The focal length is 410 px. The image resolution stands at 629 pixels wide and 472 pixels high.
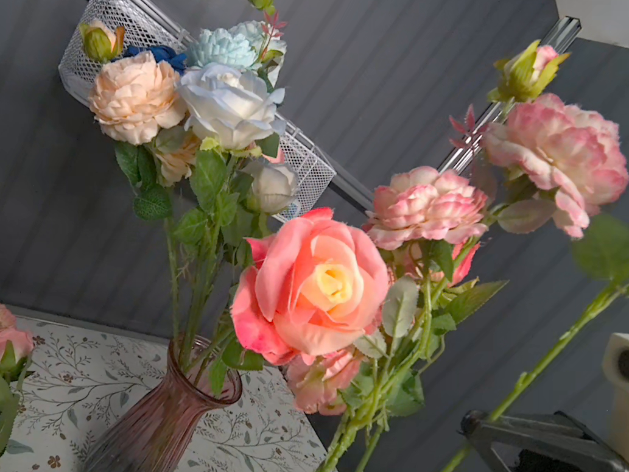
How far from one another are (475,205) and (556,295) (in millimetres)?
658

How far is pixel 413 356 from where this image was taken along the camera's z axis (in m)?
0.290

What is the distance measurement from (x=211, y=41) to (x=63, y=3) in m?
0.214

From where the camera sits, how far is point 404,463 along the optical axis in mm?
861

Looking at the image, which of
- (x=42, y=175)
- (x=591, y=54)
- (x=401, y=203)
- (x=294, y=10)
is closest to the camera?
(x=401, y=203)

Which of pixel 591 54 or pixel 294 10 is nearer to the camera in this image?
pixel 294 10

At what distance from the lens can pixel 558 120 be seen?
24.3 cm

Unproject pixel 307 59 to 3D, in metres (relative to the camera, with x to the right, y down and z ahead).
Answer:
(-0.017, -0.256, 0.674)

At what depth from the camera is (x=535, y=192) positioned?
0.254 metres

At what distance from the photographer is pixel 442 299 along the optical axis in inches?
12.95

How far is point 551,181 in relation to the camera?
245mm

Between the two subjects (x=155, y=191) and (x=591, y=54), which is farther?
(x=591, y=54)

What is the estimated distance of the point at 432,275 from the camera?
0.909 ft

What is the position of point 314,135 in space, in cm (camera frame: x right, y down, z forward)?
(-0.7, -16.6, 76.1)

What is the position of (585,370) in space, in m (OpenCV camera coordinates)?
(0.441, 0.214, 0.761)

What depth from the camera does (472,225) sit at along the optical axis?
0.259m

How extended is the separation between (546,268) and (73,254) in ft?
2.775

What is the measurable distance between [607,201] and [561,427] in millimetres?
156

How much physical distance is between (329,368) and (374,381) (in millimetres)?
31

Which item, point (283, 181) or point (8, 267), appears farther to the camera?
point (8, 267)

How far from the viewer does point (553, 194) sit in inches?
9.78

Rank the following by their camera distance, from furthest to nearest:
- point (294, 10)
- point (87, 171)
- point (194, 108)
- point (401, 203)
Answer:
point (294, 10) → point (87, 171) → point (194, 108) → point (401, 203)

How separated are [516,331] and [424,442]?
0.270m
